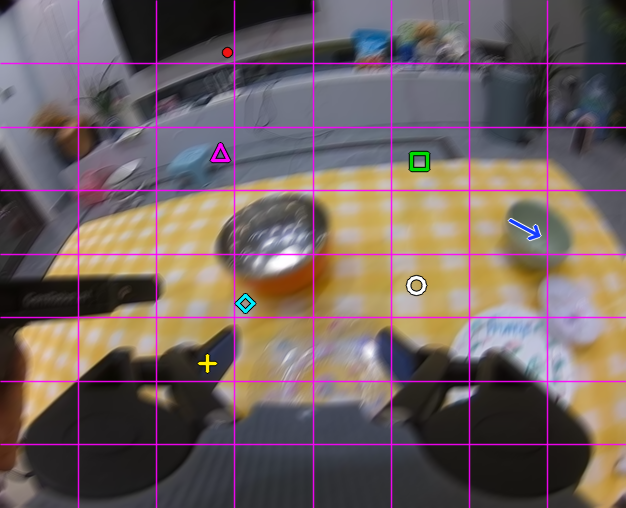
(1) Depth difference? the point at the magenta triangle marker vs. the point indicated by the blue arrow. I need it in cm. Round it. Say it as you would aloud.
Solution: one hundred thirty-six centimetres
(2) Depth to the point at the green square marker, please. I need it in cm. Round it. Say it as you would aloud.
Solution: one hundred twenty centimetres
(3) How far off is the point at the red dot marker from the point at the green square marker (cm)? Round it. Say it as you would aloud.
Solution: one hundred twenty-nine centimetres
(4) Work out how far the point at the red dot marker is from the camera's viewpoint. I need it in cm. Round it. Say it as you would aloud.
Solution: one hundred thirty-nine centimetres
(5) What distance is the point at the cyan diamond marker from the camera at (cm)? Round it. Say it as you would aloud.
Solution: thirty-five centimetres
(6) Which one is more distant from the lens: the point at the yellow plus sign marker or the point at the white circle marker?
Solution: the point at the white circle marker
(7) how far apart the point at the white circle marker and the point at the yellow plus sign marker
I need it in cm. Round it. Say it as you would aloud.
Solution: twenty-seven centimetres
